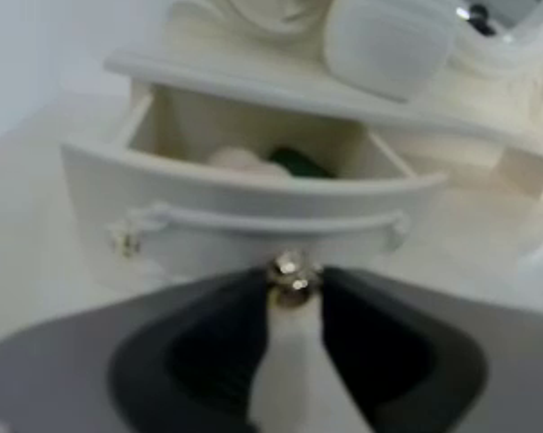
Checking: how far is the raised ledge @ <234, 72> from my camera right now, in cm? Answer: The depth is 13.2 cm.
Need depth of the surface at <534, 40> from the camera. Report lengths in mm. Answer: Approximately 243 mm.
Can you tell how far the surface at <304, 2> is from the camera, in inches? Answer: The surface at <304, 2> sits about 7.3 in away.
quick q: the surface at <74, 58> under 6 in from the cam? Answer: no
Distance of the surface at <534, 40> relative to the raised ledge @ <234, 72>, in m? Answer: Approximately 0.470 m.
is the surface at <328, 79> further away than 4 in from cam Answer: yes
